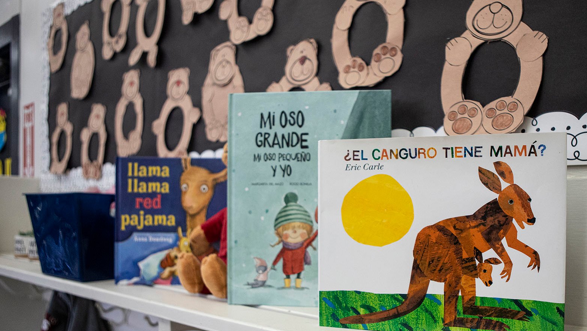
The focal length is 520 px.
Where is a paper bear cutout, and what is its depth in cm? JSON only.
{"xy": [220, 90], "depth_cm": 105.8}
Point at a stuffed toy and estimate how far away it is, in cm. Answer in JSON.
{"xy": [205, 257], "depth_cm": 79.1}
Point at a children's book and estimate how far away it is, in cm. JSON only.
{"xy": [444, 235], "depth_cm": 58.6}
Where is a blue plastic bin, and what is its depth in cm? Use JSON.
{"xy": [74, 235], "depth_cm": 98.7}
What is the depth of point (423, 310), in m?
0.595
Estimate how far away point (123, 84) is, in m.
1.317
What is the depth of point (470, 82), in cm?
74.3
